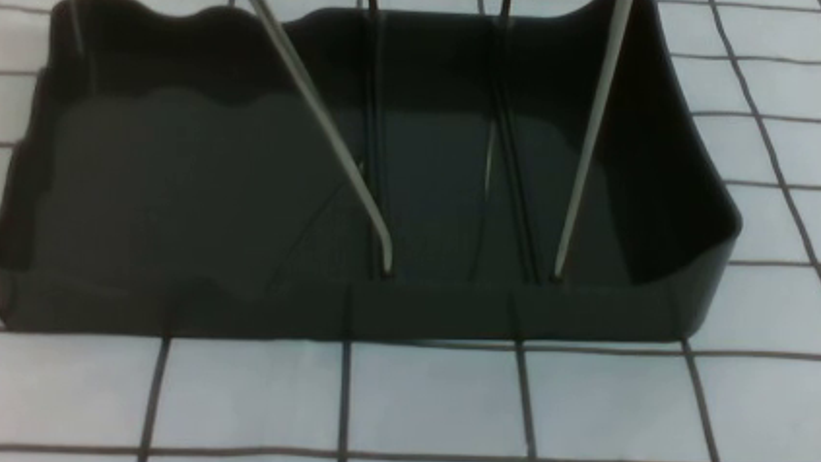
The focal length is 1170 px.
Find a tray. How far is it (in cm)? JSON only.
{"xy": [183, 185], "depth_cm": 38.3}
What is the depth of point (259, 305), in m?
0.33
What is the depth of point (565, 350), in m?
0.35
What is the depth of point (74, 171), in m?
0.38
